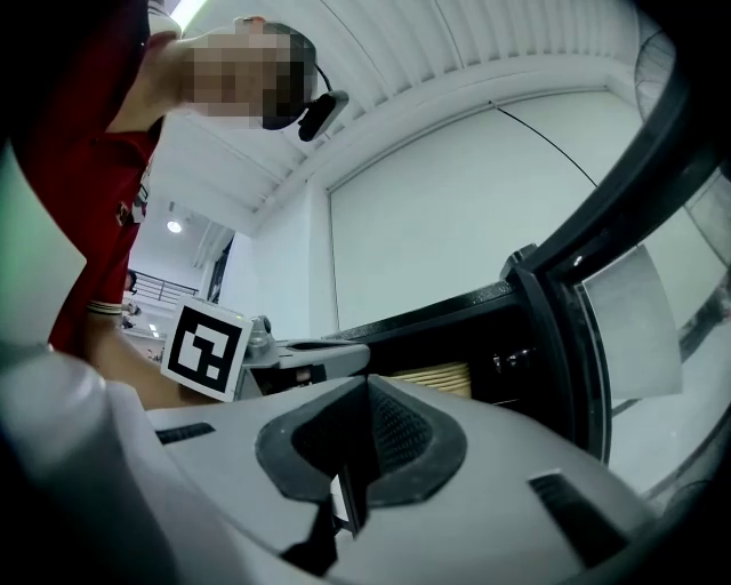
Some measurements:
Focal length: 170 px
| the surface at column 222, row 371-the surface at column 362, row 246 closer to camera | the surface at column 222, row 371 |
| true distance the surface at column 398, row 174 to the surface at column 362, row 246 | 65.3cm |
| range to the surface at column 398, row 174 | 118.8cm |
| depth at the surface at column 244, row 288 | 176.0cm |
